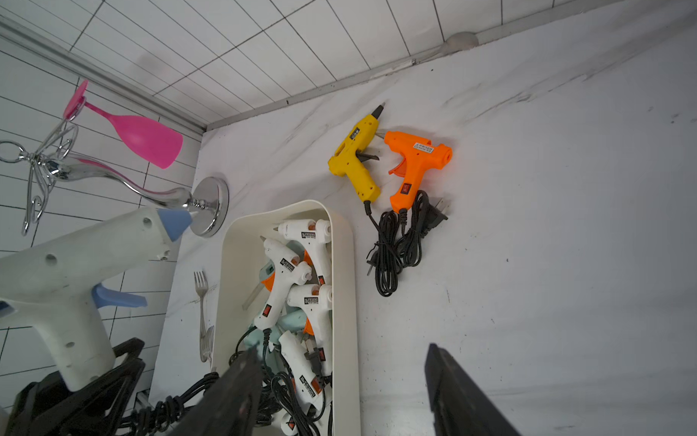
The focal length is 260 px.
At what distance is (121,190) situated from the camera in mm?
650

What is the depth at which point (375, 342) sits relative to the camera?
1.204 feet

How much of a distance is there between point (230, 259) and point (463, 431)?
48.3 centimetres

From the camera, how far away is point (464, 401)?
0.07 m

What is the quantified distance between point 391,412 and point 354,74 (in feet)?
1.73

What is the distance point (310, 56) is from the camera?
480mm

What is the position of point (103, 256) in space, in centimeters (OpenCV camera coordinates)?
(-24.0, 3.5, 24.5)

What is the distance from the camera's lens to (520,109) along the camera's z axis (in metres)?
0.33

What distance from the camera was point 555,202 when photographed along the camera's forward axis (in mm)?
289

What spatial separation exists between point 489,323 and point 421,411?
13.3 cm

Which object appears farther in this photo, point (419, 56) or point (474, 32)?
point (419, 56)

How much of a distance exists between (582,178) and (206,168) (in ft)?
2.64

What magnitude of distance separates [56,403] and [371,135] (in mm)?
449

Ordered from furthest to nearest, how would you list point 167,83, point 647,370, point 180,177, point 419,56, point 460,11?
point 180,177 > point 167,83 > point 419,56 > point 460,11 > point 647,370

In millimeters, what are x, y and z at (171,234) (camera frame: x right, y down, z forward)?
(-195, 17, 278)

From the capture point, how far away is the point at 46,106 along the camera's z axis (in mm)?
552

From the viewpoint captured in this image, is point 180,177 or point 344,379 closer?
point 344,379

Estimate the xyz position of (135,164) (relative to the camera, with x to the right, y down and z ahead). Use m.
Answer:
(-0.566, -0.133, 0.666)

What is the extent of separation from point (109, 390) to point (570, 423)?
43.6 centimetres

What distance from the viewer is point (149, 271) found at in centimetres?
67.6

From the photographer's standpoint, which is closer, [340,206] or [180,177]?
[340,206]

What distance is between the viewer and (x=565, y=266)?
10.80 inches

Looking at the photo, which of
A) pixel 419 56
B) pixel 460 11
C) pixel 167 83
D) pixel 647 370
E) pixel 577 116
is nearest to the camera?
pixel 647 370
